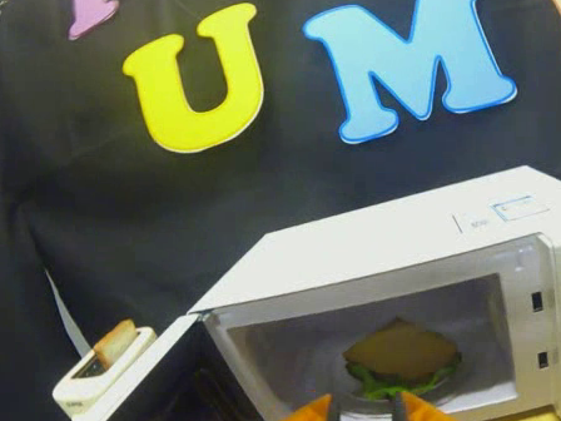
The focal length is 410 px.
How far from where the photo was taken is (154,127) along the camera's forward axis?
817 mm

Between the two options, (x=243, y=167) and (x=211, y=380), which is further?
(x=243, y=167)

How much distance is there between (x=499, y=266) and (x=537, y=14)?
24.88 inches

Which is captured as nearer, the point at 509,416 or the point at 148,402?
the point at 148,402

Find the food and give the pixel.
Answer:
(402, 360)

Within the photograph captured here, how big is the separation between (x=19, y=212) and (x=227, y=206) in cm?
57.5

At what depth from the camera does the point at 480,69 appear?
63.2 cm

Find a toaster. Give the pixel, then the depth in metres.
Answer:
(105, 366), 0.475 metres

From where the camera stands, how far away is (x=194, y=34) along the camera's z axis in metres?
0.77

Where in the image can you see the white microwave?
(431, 297)

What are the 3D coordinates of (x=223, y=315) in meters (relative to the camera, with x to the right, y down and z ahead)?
(-0.058, 0.113, 0.380)

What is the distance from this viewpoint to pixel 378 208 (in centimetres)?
55.5

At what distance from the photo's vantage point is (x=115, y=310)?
92.5 centimetres

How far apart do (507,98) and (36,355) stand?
1.20m

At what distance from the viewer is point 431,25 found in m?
0.64

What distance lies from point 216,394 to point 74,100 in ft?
2.72

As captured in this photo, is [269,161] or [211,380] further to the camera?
[269,161]

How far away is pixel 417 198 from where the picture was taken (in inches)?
21.18

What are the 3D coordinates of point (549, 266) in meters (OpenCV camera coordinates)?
(0.202, 0.047, 0.261)

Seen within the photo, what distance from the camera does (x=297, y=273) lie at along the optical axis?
0.40 meters
